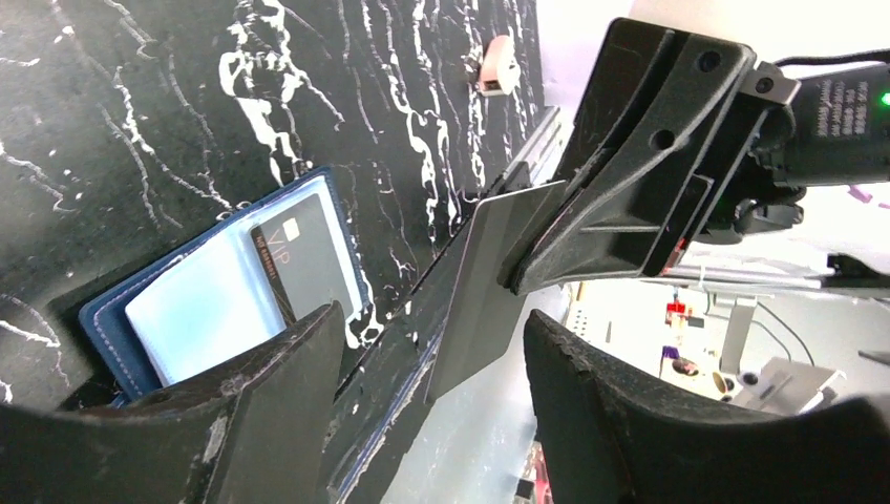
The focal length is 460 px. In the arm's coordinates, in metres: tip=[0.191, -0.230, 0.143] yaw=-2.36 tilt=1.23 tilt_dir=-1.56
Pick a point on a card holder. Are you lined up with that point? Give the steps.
Card holder: pixel (190, 312)
Where the gripper would land if lowered vertically: (198, 279)
Offset right in the picture ≈ -0.006 m
Offset up in the picture ≈ -0.013 m
Picture right, in the arm's axes = (cos(yaw), sin(yaw)) = (cos(-2.36), sin(-2.36)) = (-0.710, -0.704)
Picture up, in the arm's axes = (-sin(yaw), cos(yaw)) = (0.704, -0.710)
Move = offset right * picture right + offset up * picture up = -0.006 * (-0.710, -0.704) + (-0.013) * (0.704, -0.710) = (-0.005, 0.013) m
New position = tip + move = (0.191, -0.230) + (-0.005, 0.013) = (0.186, -0.217) m
Length of the move = sqrt((-0.005)^2 + 0.013^2) = 0.014 m
Lined up (within 0.02 m)? 0.014 < 0.02, so yes
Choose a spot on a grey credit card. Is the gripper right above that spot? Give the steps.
Grey credit card: pixel (292, 238)
Where the gripper would land if lowered vertically: (198, 279)
Offset right in the picture ≈ 0.058 m
Offset up in the picture ≈ 0.013 m
Picture right, in the arm's axes = (cos(yaw), sin(yaw)) = (cos(-2.36), sin(-2.36)) = (-0.710, -0.704)
Picture up, in the arm's axes = (-sin(yaw), cos(yaw)) = (0.704, -0.710)
Move = offset right * picture right + offset up * picture up = 0.058 * (-0.710, -0.704) + 0.013 * (0.704, -0.710) = (-0.032, -0.050) m
New position = tip + move = (0.191, -0.230) + (-0.032, -0.050) = (0.159, -0.280) m
Length of the move = sqrt((-0.032)^2 + (-0.050)^2) = 0.059 m
Lined up (within 0.02 m)? 0.059 >= 0.02, so no
